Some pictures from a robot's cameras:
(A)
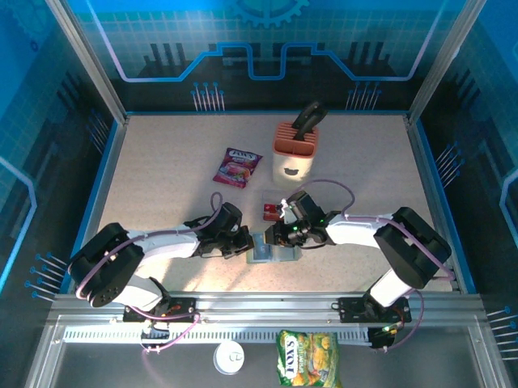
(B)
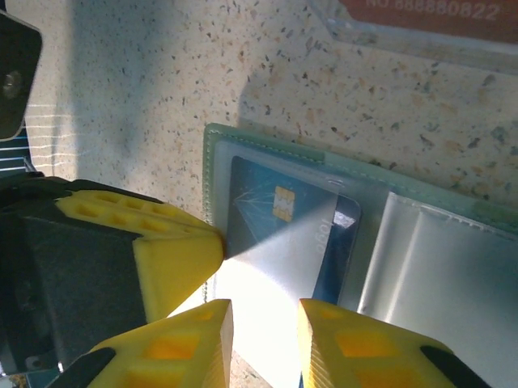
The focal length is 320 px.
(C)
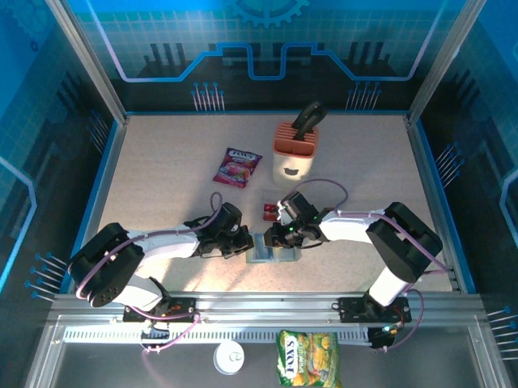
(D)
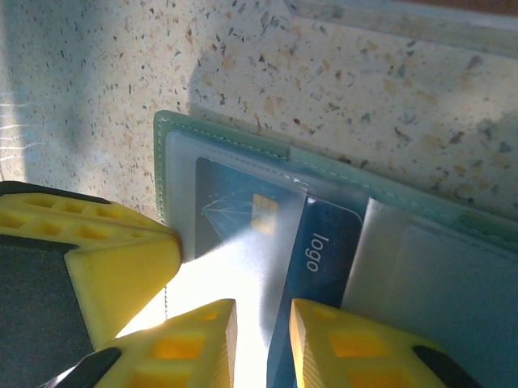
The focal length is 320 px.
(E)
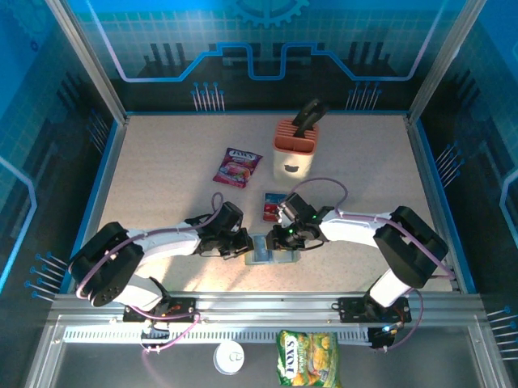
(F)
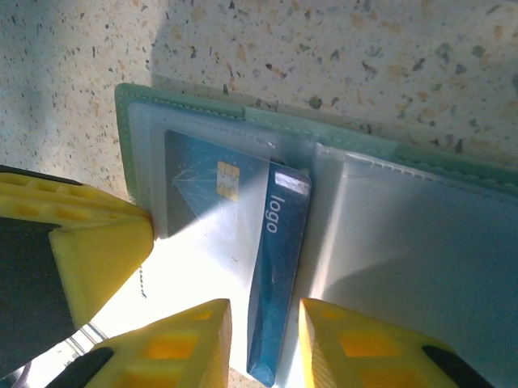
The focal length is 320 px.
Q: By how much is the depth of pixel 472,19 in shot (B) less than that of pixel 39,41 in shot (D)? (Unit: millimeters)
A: 130 millimeters.
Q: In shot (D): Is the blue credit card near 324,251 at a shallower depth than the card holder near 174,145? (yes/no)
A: Yes.
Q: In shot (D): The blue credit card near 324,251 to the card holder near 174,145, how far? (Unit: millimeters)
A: 62 millimeters.
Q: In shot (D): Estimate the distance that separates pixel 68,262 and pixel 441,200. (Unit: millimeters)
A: 96 millimeters.
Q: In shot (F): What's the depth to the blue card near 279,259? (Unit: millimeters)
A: 95 millimeters.
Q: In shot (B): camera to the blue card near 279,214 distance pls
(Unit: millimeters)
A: 109 millimeters.
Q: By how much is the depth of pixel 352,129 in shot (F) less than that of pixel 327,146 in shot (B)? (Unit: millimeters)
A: 23 millimeters.
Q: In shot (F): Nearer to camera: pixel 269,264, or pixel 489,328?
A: Pixel 489,328.
